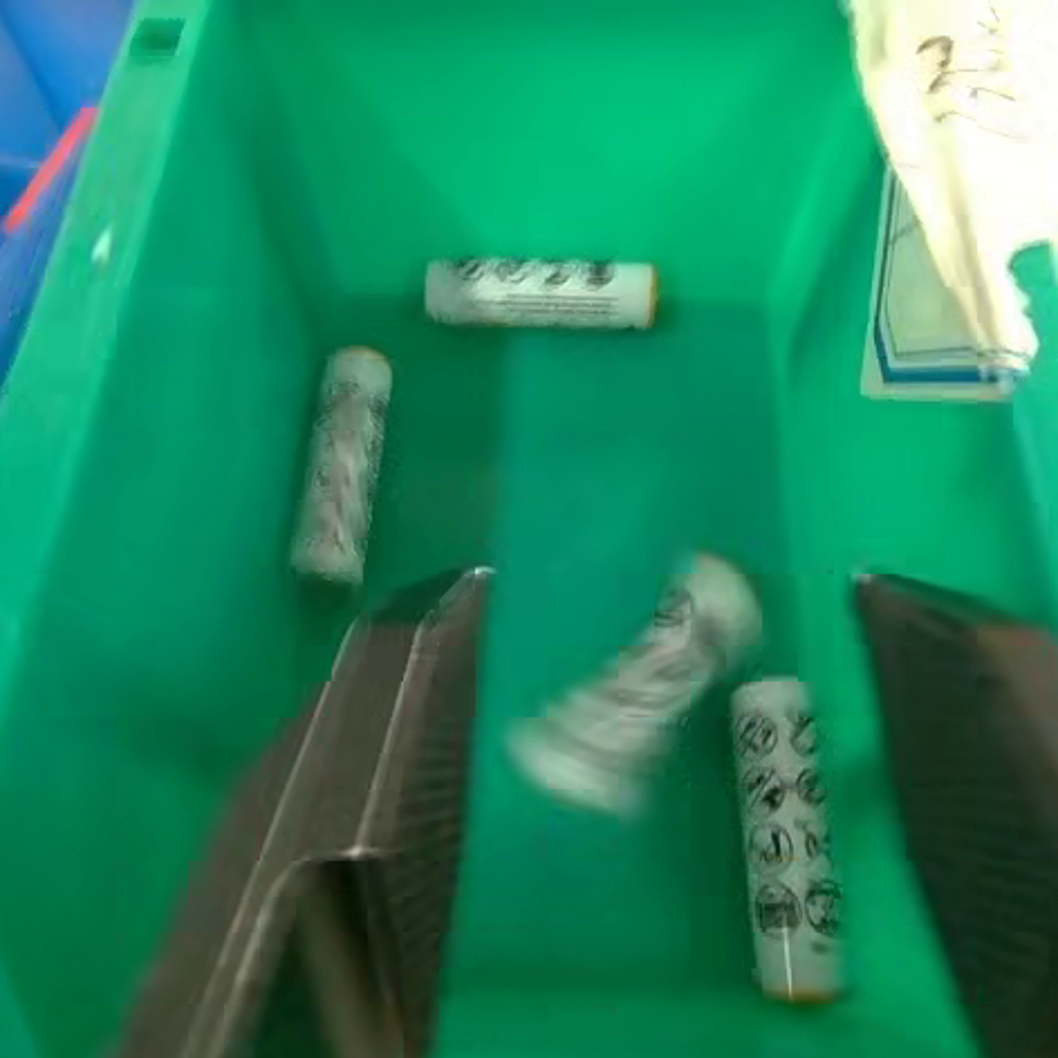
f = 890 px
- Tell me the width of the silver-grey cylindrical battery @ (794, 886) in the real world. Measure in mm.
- 15 millimetres.
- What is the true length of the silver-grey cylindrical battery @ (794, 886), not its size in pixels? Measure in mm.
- 56 millimetres.
